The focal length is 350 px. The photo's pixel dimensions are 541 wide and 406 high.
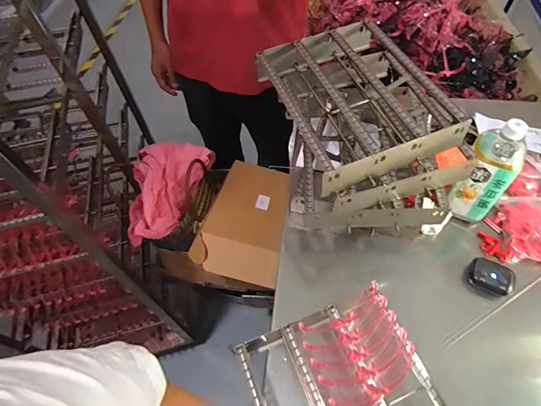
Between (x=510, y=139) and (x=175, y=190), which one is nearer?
(x=510, y=139)

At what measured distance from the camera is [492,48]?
1109mm

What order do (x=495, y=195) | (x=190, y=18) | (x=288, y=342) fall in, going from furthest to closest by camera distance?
(x=190, y=18)
(x=495, y=195)
(x=288, y=342)

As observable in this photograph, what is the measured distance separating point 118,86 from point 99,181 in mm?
486

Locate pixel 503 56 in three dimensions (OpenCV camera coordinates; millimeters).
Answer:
(773, -487, 1100)

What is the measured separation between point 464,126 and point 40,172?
28.91 inches

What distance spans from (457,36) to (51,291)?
49.86 inches

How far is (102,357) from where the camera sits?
34.2 centimetres

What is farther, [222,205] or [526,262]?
[222,205]

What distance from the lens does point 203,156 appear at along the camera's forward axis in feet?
3.196

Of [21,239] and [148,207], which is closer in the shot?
[21,239]

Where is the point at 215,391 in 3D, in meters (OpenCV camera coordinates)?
(-0.204, 0.715, 1.330)

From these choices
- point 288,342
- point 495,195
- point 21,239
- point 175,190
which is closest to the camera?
point 288,342

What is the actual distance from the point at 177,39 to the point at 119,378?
0.815 m

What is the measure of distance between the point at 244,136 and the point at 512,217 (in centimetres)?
89.6

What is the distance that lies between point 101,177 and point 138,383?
0.630 m

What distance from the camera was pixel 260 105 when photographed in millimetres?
1198

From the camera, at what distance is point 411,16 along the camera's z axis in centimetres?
92.4

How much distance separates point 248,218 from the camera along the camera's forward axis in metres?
0.913

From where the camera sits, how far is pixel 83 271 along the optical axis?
929 millimetres

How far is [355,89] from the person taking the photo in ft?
2.389

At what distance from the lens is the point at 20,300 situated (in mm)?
875

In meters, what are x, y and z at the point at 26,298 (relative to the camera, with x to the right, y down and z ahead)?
(-0.586, 0.231, 0.879)
